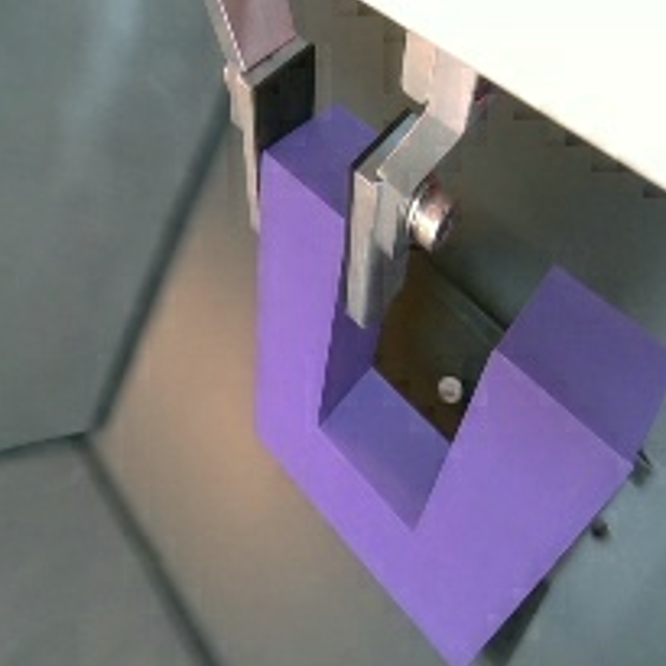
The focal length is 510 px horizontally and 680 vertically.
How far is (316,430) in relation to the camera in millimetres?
170

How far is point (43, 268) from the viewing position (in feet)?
1.07

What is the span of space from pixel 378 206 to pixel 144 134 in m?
0.26

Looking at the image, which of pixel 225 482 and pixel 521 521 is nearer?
pixel 521 521

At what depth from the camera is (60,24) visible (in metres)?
0.29

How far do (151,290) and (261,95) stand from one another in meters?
0.25

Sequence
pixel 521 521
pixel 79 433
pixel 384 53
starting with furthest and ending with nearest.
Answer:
1. pixel 79 433
2. pixel 384 53
3. pixel 521 521

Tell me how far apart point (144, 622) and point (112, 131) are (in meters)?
0.24

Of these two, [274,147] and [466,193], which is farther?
[466,193]

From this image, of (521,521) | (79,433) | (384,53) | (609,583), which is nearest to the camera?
(521,521)

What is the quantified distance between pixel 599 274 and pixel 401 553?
0.14 meters

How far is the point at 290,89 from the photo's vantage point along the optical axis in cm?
13.2

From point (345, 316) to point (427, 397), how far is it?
120 millimetres

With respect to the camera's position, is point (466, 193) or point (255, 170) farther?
point (466, 193)

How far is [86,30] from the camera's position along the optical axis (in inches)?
11.53

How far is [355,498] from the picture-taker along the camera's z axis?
0.557 feet

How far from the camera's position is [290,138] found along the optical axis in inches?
5.37

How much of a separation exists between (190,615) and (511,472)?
0.28 metres

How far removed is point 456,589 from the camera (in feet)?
0.49

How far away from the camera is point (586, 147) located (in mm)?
234

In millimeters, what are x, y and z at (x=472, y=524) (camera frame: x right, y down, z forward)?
(36, 37, 131)

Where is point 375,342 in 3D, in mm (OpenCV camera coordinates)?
(14, 3, 175)

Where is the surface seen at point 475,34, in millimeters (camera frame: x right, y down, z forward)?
(19, -29, 69)
